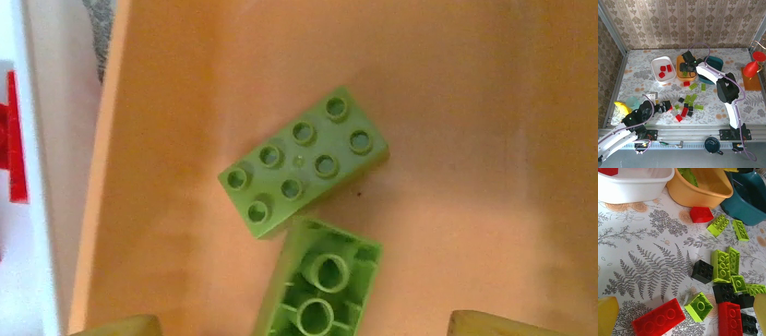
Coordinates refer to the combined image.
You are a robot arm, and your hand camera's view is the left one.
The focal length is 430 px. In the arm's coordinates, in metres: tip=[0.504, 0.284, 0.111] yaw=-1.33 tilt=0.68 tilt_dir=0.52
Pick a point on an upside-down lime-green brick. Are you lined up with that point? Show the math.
Upside-down lime-green brick: at (310, 320)
Where the gripper would land, going straight down: (339, 307)
Error right in the image ≈ -0.009 m
Error up in the image ≈ -0.004 m
Image right, in the arm's axes = (cos(yaw), sin(yaw)) = (cos(-1.33), sin(-1.33)) = (0.238, -0.971)
Image up, in the arm's axes = (-sin(yaw), cos(yaw)) = (0.971, 0.238)
Move = error right × image right + error up × image up = -0.009 × (0.238, -0.971) + (-0.004) × (0.971, 0.238) = (-0.006, 0.008) m
Goal = tip + move = (0.504, 0.284) + (-0.006, 0.008) = (0.498, 0.292) m
Distance to move = √((-0.006)² + 0.008²) = 0.010 m
Lined up (within 0.02 m)? 0.010 < 0.02, so yes
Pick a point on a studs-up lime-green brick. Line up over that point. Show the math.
Studs-up lime-green brick: at (306, 177)
Where the gripper would land, going straight down: (339, 307)
Error right in the image ≈ -0.011 m
Error up in the image ≈ 0.048 m
Image right, in the arm's axes = (cos(yaw), sin(yaw)) = (cos(-1.33), sin(-1.33)) = (0.238, -0.971)
Image up, in the arm's axes = (-sin(yaw), cos(yaw)) = (0.971, 0.238)
Move = error right × image right + error up × image up = -0.011 × (0.238, -0.971) + 0.048 × (0.971, 0.238) = (0.044, 0.022) m
Goal = tip + move = (0.504, 0.284) + (0.044, 0.022) = (0.548, 0.306) m
Distance to move = √(0.044² + 0.022²) = 0.049 m
Lined up before the move (within 0.02 m)? 0.049 ≥ 0.02, so no
